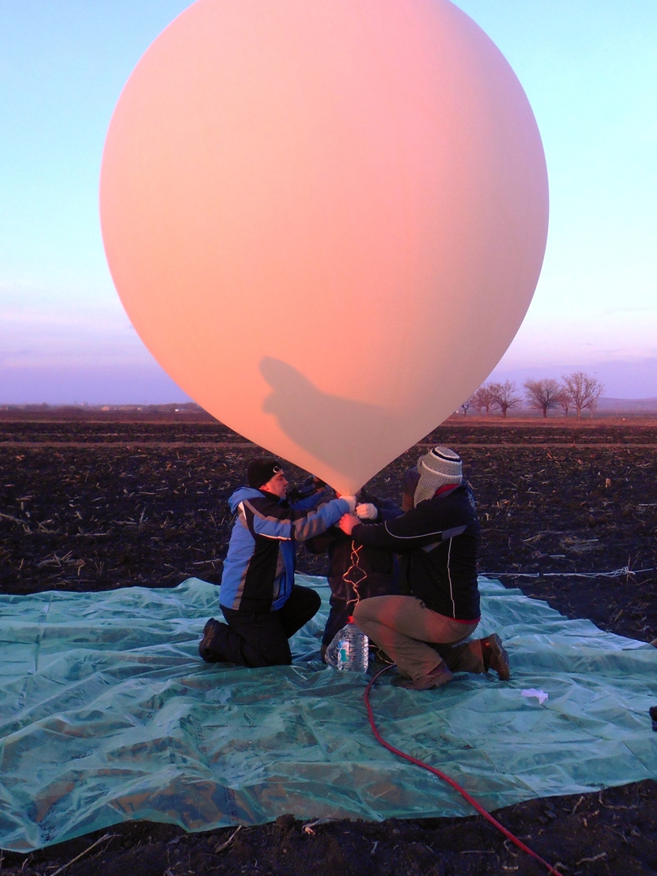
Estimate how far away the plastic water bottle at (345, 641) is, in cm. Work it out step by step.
Edge pixels: (350, 615), (350, 671)
Real size ~ 36.0 cm
Apparent size = 671 - 615 = 56 px
Focal length ~ 730 px
Distance = focal length * real size / apparent size = 730 * 36.0 / 56 = 469.3 cm
